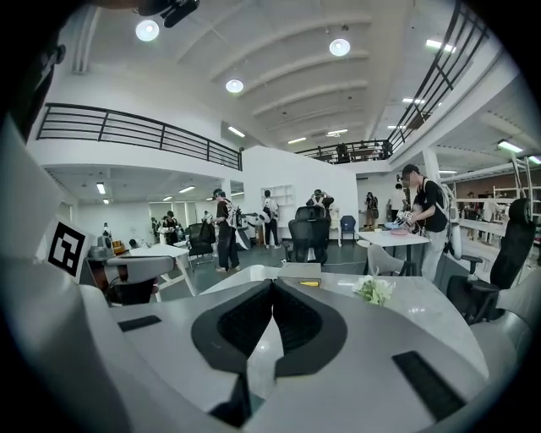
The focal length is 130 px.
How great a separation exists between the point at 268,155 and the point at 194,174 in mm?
2481

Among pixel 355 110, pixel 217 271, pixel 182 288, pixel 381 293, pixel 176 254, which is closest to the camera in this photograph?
pixel 381 293

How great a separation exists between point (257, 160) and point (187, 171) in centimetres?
241.6

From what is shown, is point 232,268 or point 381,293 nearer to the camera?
point 381,293

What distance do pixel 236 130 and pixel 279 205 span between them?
473.9cm

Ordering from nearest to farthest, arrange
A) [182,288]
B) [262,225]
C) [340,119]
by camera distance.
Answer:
[182,288]
[262,225]
[340,119]

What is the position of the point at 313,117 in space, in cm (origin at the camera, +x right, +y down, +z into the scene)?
(223.0, -544.0, 583.5)

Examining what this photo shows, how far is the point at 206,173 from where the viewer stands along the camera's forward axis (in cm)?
335.5

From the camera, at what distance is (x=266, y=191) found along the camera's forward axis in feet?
12.085

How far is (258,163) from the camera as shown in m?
4.363

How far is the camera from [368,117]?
4.872 meters

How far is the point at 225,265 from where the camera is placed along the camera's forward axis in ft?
7.521

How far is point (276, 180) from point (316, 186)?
51.19 inches

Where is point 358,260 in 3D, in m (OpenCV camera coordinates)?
(1.768, 0.893, 2.258)

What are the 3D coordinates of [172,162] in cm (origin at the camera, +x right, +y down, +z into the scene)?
(-241.8, -130.4, 249.4)

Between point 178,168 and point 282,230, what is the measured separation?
352.9 cm

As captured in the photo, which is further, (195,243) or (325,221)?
(195,243)

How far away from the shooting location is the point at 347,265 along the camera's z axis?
82.84 inches

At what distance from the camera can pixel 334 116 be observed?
18.319ft

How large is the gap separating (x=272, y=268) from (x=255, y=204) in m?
3.730

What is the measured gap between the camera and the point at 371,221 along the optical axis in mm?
4832

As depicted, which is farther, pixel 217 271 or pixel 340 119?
pixel 340 119

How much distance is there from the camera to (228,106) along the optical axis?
4.175m
